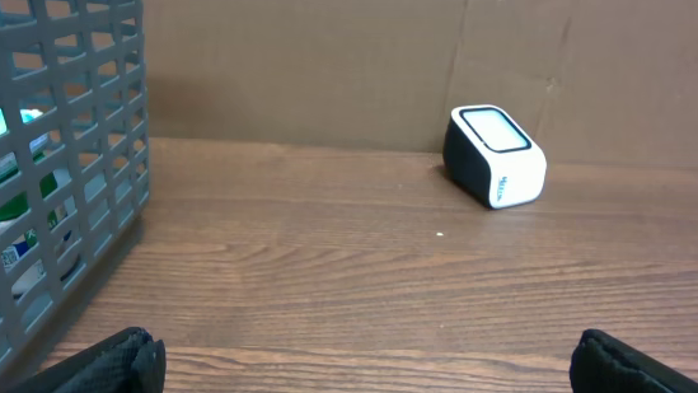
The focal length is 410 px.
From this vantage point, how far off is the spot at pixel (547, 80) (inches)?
That's 23.0 in.

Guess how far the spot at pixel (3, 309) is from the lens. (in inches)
It's about 8.4 in away.

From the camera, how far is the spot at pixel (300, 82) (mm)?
That's 588 mm.

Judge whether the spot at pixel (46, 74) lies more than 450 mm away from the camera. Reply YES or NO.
NO

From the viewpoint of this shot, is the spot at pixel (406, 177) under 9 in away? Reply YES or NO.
NO

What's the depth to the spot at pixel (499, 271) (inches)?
Roughly 15.4 in.

